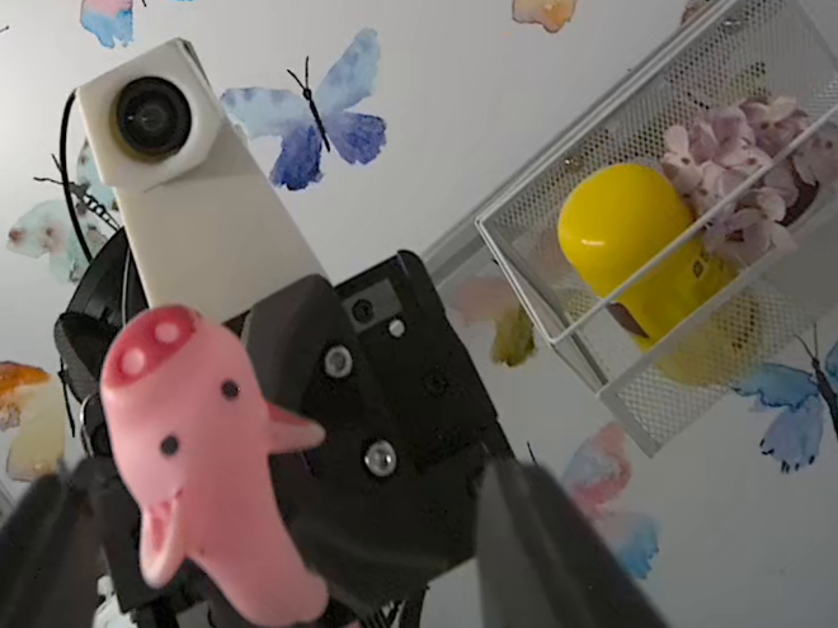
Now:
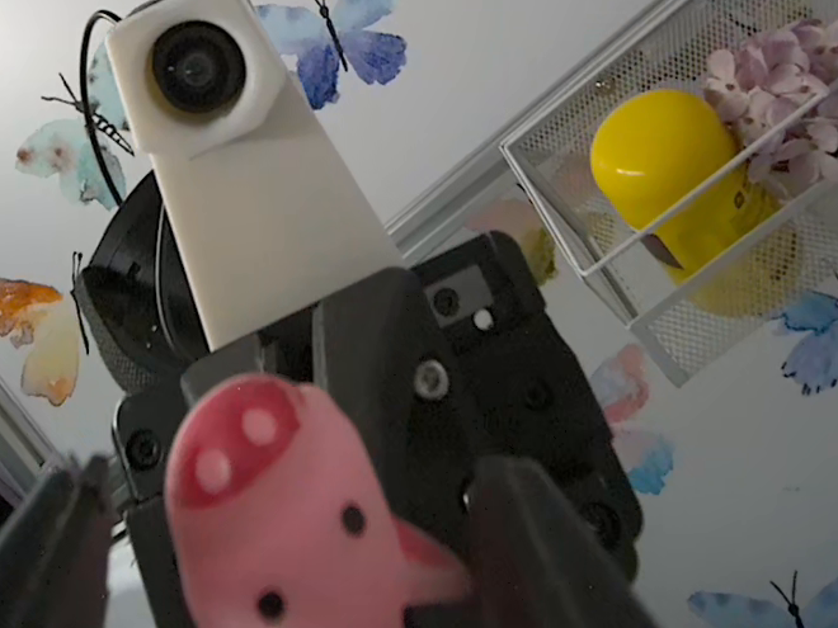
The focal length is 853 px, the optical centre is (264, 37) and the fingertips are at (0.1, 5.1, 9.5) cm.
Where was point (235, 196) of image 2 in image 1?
[183, 224]
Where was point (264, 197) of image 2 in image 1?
[208, 226]
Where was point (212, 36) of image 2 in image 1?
[164, 89]
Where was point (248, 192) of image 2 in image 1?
[194, 221]
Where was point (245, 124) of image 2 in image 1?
[191, 161]
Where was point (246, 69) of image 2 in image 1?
[192, 115]
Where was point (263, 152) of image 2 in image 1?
[208, 188]
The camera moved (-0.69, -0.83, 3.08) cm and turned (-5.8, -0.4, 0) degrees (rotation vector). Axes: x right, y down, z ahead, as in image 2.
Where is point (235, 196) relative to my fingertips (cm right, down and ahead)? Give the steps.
In image 1: (183, 224)
Lens distortion: small
With the camera's turn undone = (183, 224) rotated by (5.8, 0.4, 0) degrees = (190, 135)
Parallax in y = 135 - 196 = -61 px
Pixels from centre = 135 - 37 = 98 px
Depth = (focal length * move down - pixels from centre * move ahead) / parallax = (853 * (-0.83) - 98 * 3.08) / (-61) = (-707.99 - 301.84) / (-61) = -1009.83 / (-61) = 16.6 cm
Right of the camera: about -0.6 cm
Down from the camera: about 2.9 cm
From the fingertips = (right, down, depth) - fingertips = (-0.6, 2.9, 16.6) - (0.1, 5.1, 9.5) = (-0.7, -2.2, 7.1) cm
Would closing now pinch that exact spot? no
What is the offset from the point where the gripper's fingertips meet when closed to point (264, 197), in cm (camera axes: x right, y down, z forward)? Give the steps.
In image 1: (208, 226)
Lens distortion: small
With the camera's turn undone = (208, 226) rotated by (5.8, 0.4, 0) degrees = (215, 137)
Parallax in y = 137 - 197 = -60 px
Pixels from centre = 137 - 37 = 100 px
Depth = (focal length * move down - pixels from centre * move ahead) / parallax = (853 * (-0.83) - 100 * 3.08) / (-60) = (-707.99 - 308) / (-60) = -1015.99 / (-60) = 16.9 cm
Right of the camera: about 0.0 cm
Down from the camera: about 3.0 cm
From the fingertips = (right, down, depth) - fingertips = (0.0, 3.0, 16.9) - (0.1, 5.1, 9.5) = (-0.1, -2.1, 7.4) cm
Would closing now pinch that exact spot? no
